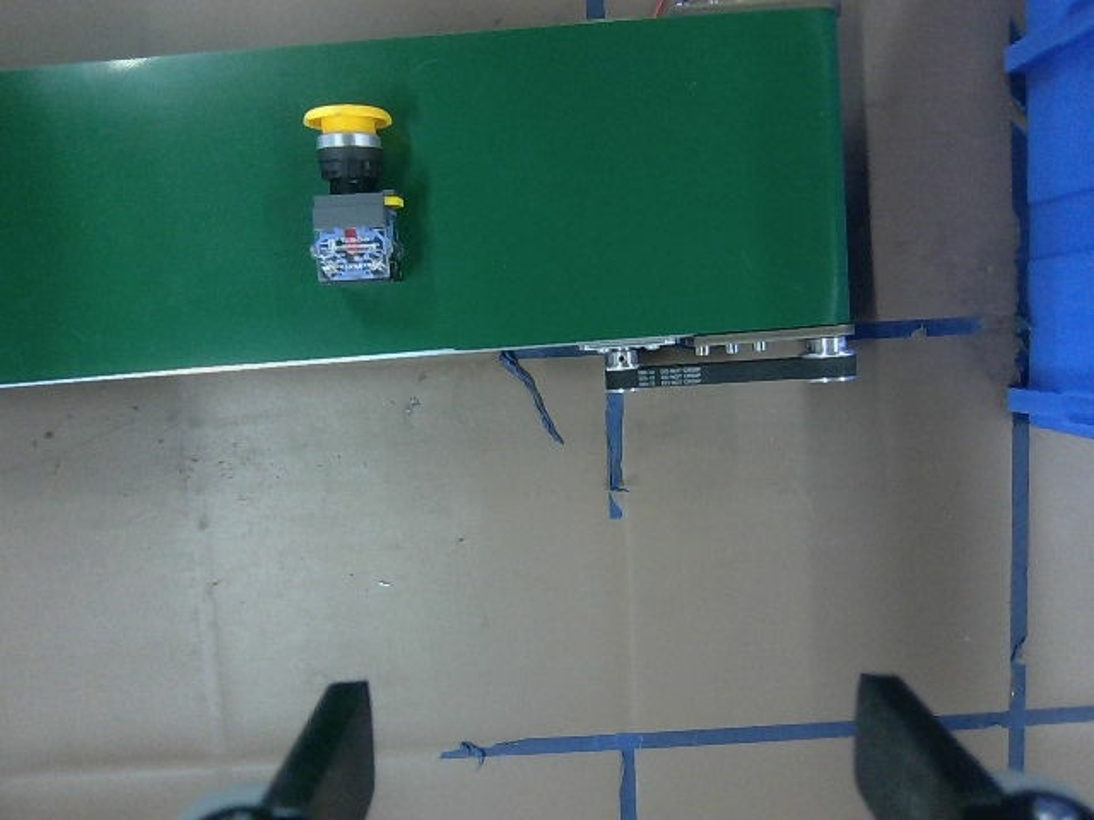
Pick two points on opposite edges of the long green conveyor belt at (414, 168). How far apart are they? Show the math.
Actual span ≈ 14.8 cm
Edge pixels: (405, 39), (428, 351)
Span in pixels = √((428 − 405)² + (351 − 39)²) = 313 px
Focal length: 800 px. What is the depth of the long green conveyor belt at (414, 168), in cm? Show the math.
Depth = focal length × actual span / span in pixels = 800 × 14.8 / 313 = 37.8 cm
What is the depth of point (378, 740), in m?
0.481
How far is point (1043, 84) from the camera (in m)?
0.425
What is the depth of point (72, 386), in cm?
45.9
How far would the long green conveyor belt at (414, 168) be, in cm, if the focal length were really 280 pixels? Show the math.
Depth = focal length × actual span / span in pixels = 280 × 14.8 / 313 = 13.2 cm
